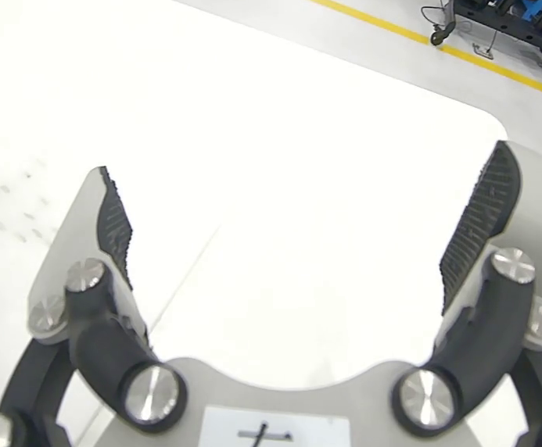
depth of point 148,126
32.7 cm
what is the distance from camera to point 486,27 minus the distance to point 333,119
180.2 cm
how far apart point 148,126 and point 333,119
19.1 cm
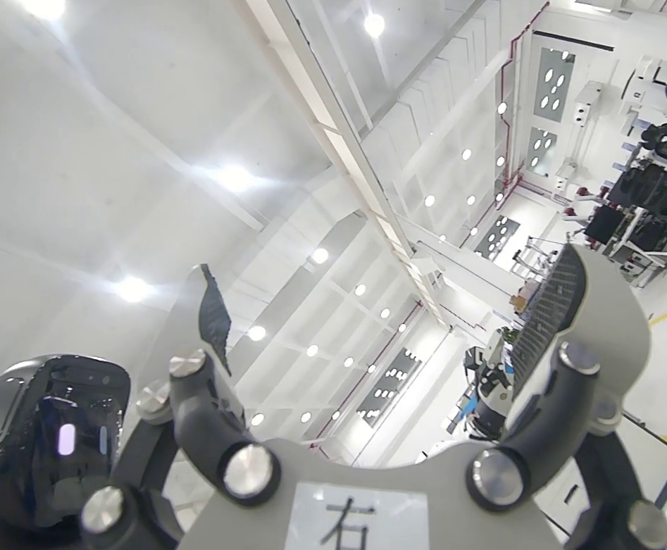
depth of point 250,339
595.2 cm
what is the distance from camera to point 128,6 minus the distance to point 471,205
-444.5 cm
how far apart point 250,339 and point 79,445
565.7 cm
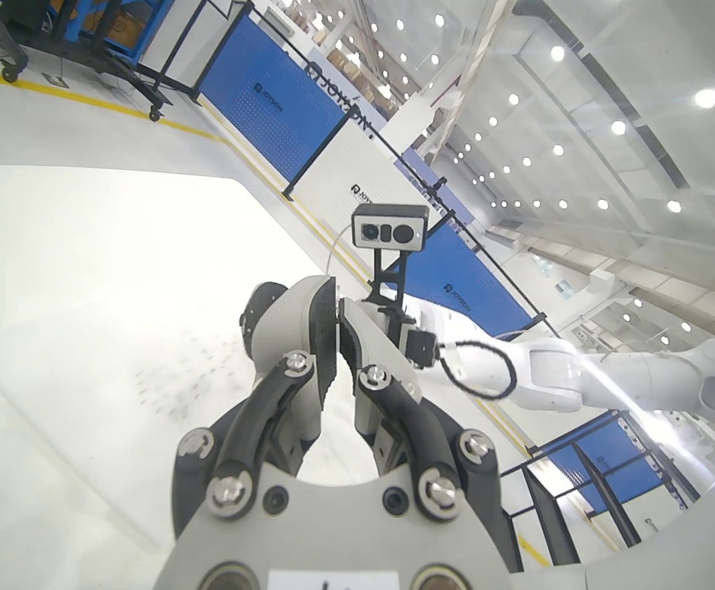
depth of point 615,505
148.8 cm
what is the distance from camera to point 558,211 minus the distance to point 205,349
590.2 cm
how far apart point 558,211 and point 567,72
301.8 cm
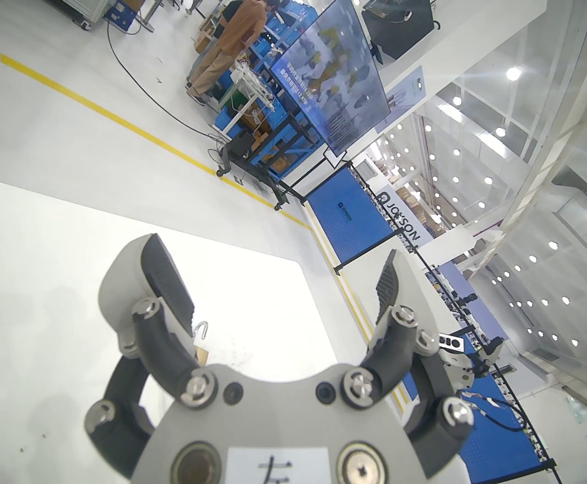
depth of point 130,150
154.6 cm
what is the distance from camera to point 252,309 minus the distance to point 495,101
-342.8 cm
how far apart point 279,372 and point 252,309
16.9 cm
